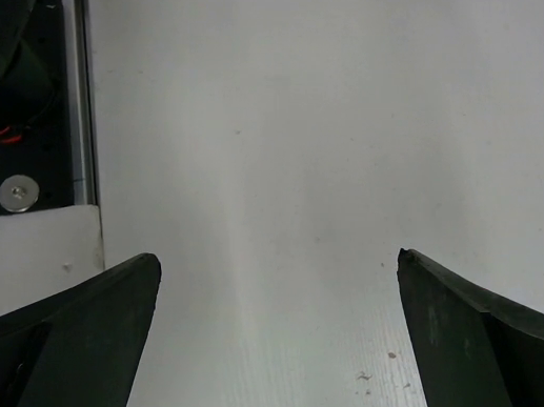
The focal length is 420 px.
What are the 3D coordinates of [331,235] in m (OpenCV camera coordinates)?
(0.049, 0.026, 0.335)

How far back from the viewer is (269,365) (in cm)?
30.7

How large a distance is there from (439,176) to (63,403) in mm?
329

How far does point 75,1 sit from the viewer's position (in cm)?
37.7

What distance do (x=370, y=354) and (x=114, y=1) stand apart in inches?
14.81

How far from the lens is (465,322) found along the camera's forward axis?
3.51 inches

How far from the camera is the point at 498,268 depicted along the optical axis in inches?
13.11

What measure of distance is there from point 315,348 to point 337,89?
220 millimetres

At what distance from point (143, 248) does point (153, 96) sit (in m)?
0.131

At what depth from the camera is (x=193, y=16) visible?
382 mm

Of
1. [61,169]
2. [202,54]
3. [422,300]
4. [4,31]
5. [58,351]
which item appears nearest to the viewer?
[58,351]

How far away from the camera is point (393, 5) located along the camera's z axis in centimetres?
39.5

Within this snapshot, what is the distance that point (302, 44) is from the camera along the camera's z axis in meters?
0.380

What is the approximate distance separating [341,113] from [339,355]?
202mm

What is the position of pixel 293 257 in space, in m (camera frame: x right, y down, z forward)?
(0.017, 0.043, 0.329)

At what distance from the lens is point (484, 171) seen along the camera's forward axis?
1.163ft

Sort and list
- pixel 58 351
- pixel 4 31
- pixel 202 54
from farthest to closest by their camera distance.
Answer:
pixel 202 54 > pixel 4 31 > pixel 58 351

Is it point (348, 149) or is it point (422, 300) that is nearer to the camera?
point (422, 300)

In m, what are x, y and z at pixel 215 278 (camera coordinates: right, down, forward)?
(-0.043, 0.057, 0.322)

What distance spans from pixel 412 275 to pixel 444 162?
25.6cm

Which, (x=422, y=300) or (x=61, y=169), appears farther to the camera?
(x=61, y=169)

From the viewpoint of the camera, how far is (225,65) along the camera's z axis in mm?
370

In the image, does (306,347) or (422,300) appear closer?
(422,300)
